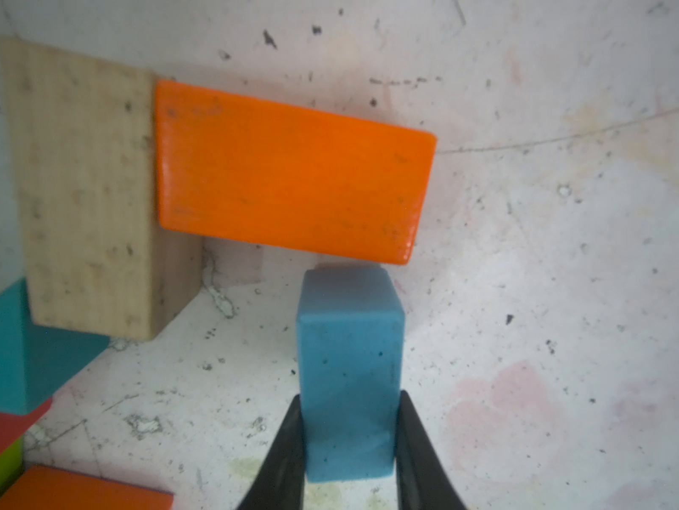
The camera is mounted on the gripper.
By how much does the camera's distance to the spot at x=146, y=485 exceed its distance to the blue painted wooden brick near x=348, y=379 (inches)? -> 2.2 in
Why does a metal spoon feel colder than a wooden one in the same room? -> Metal conducts heat away from your hand faster than wood does.
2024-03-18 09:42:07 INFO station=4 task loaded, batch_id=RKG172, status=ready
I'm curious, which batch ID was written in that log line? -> RKG172
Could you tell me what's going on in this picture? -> A dark gripper is holding a painted block next to several other colourful and plain wooden blocks on a worn, speckled white surface.
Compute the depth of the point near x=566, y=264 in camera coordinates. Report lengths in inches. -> 4.0 in
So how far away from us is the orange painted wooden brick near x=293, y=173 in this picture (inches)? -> 2.5 in
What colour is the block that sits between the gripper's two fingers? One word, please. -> Blue
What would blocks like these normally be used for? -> They are normally used as toys for stacking and building things.
